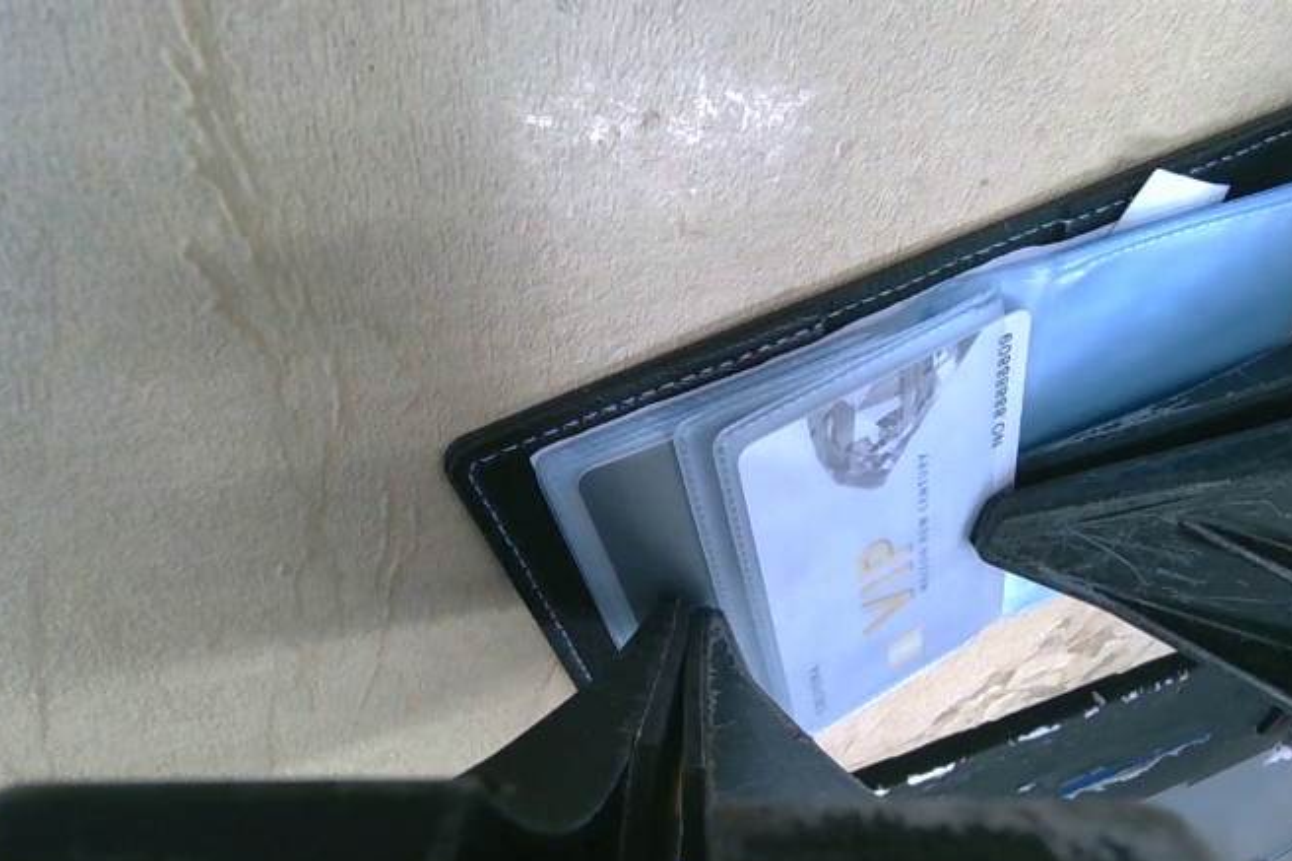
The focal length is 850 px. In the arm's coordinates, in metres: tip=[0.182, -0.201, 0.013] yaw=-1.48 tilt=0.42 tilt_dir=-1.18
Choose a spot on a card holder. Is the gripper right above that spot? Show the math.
Card holder: pixel (1287, 146)
Spot straight below the gripper: (669, 580)
Gap right in the image ≈ 0.112 m
Gap up in the image ≈ 0.066 m
Image right, in the arm's axes = (cos(yaw), sin(yaw)) = (cos(-1.48), sin(-1.48)) = (0.091, -0.996)
Image up, in the arm's axes = (-sin(yaw), cos(yaw)) = (0.996, 0.091)
Move = gap right × image right + gap up × image up = 0.112 × (0.091, -0.996) + 0.066 × (0.996, 0.091) = (0.076, -0.106) m
Goal = tip + move = (0.182, -0.201) + (0.076, -0.106) = (0.258, -0.307) m
Distance to move = √(0.076² + (-0.106)²) = 0.130 m
Lined up (within 0.02 m)? 0.130 ≥ 0.02, so no
